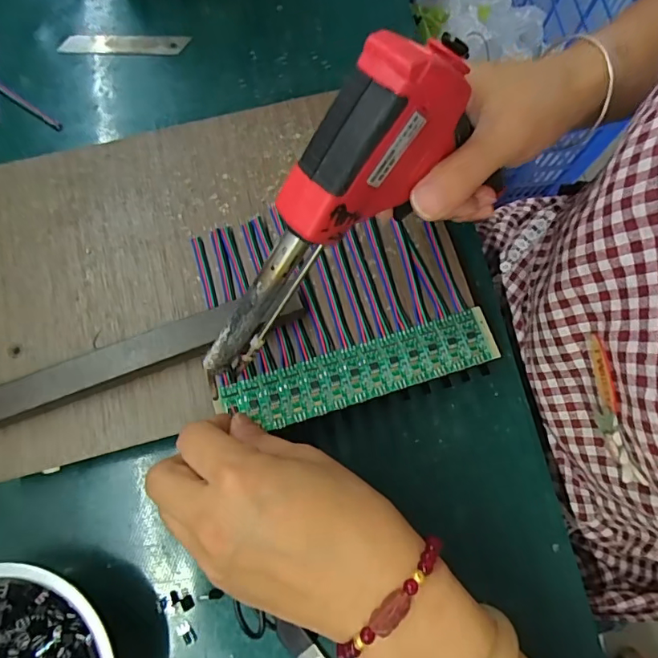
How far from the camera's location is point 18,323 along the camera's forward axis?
29.0 centimetres

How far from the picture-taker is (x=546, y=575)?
277 mm

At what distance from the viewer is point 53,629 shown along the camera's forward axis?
26.0 centimetres

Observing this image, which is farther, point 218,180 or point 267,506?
point 218,180

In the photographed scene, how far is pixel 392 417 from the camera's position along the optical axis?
0.306 meters

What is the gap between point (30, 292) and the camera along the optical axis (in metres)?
0.296

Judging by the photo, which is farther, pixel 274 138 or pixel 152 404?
pixel 274 138

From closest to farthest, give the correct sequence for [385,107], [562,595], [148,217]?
[385,107] < [562,595] < [148,217]

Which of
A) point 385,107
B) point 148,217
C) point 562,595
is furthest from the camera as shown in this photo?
point 148,217

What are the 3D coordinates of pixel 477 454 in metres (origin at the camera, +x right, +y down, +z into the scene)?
(0.092, 0.078, 0.303)

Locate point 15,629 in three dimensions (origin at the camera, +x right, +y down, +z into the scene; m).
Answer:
(-0.166, 0.159, 0.259)

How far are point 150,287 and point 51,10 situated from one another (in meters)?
0.277

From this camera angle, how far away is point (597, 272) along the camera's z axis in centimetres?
24.5

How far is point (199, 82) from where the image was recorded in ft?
1.247

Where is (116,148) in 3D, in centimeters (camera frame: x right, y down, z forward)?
(-14.1, -12.1, 32.6)

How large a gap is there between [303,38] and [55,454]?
35.2cm

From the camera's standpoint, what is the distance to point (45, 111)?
1.231 feet

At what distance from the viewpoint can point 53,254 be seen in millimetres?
305

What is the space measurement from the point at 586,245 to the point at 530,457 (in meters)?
0.134

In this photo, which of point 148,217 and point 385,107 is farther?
point 148,217

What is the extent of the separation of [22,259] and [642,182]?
0.339 meters

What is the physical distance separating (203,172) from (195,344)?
121 mm

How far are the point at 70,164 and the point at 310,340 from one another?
198 mm
